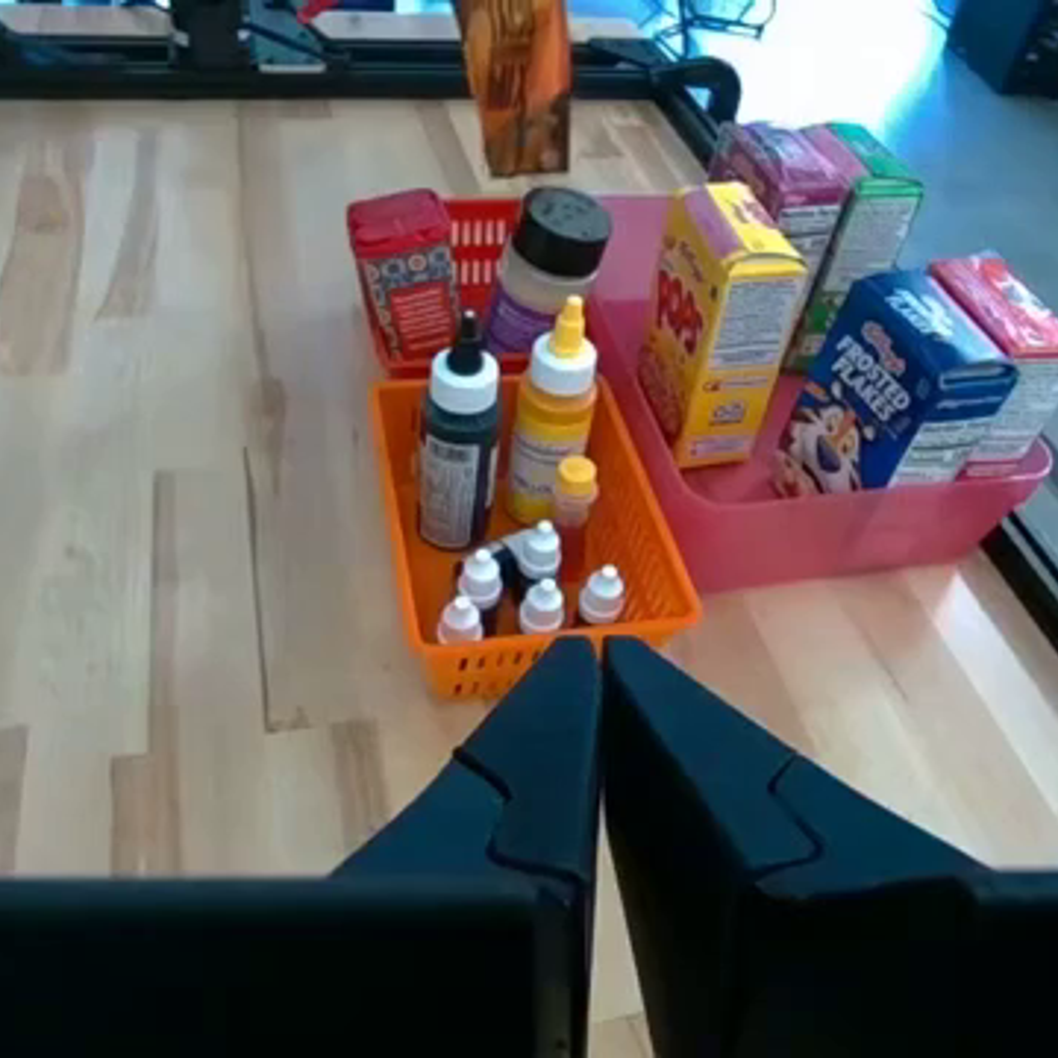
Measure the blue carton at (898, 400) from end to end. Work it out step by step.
Real span ≈ 8.9 cm
Edges: (856, 486), (951, 297)
Apparent span = √((951 - 856)² + (486 - 297)²) = 212 px
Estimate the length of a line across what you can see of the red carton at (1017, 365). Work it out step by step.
Real span ≈ 8.9 cm
Edges: (1001, 260), (1031, 448)
Apparent span = √((1031 - 1001)² + (448 - 260)²) = 190 px
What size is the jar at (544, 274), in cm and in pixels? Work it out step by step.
Real span ≈ 7.9 cm
Edges: (514, 352), (576, 193)
Apparent span = √((576 - 514)² + (352 - 193)²) = 171 px
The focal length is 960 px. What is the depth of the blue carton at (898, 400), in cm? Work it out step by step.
Distance = focal length · real span / apparent span = 960 · 8.9 / 212 = 40.3 cm
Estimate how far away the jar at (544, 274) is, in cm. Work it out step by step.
Distance = focal length · real span / apparent span = 960 · 7.9 / 171 = 44.4 cm
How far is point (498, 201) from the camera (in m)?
0.559
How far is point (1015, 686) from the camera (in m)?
0.431
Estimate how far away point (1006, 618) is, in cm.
45.8
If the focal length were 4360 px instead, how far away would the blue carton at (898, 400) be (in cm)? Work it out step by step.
Distance = focal length · real span / apparent span = 4360 · 8.9 / 212 = 183.0 cm
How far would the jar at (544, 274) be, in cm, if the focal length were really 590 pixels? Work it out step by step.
Distance = focal length · real span / apparent span = 590 · 7.9 / 171 = 27.3 cm
